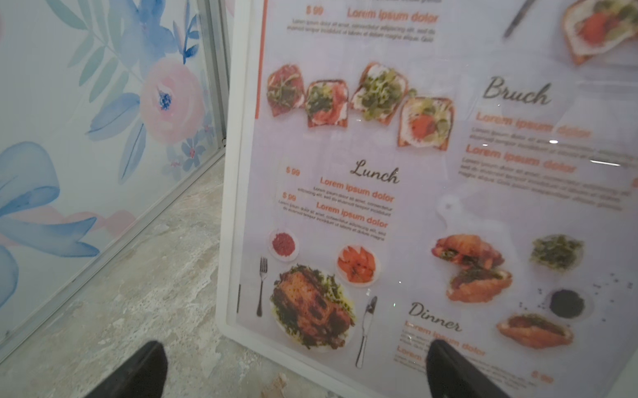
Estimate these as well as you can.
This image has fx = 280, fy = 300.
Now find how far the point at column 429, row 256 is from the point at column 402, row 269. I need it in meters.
0.016 m
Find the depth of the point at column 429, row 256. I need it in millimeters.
148 mm
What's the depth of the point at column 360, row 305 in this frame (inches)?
6.7 in
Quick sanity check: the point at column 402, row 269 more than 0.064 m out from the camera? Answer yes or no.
yes
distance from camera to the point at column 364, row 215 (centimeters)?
15.5 cm
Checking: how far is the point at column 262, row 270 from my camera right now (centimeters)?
19.0 cm
